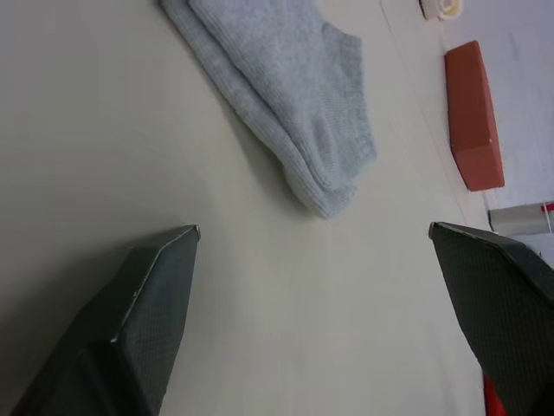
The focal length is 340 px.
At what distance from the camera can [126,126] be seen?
0.268ft

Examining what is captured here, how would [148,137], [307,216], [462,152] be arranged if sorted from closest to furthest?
[148,137]
[307,216]
[462,152]

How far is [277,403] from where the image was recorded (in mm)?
106

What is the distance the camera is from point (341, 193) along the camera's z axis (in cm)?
14.1

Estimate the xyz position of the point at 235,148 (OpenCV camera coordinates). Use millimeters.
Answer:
(-13, -19, 110)

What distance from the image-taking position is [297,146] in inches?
4.60

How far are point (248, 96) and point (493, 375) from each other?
96 millimetres

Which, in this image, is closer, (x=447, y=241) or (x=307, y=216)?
(x=447, y=241)

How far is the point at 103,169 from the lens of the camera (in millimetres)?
76

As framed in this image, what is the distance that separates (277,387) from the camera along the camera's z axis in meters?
0.108

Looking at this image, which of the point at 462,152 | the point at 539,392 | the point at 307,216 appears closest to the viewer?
the point at 539,392

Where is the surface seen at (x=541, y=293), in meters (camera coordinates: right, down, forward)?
(0.047, 0.015, 0.059)

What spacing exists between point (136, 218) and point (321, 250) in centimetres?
8.0

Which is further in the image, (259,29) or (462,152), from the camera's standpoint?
(462,152)

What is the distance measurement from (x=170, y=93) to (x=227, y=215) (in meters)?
0.038

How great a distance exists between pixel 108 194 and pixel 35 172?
0.014m

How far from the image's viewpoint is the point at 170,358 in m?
0.079

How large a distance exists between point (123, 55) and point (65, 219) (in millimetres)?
42

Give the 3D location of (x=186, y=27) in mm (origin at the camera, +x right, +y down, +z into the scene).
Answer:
(-25, -49, 94)

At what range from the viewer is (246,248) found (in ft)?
0.357

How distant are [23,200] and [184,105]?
1.86 inches

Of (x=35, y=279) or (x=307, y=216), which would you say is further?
(x=307, y=216)

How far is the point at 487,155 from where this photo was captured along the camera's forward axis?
0.396 m
